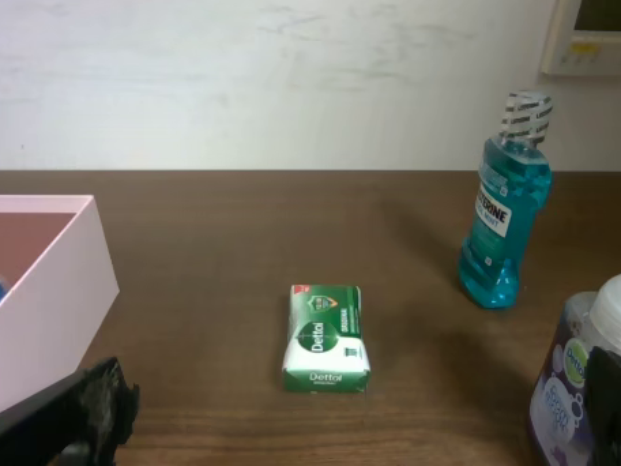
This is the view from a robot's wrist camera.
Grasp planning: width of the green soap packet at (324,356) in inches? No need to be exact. 2 inches
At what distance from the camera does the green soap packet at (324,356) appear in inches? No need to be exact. 11 inches
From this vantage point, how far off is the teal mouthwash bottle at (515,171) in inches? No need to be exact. 13 inches
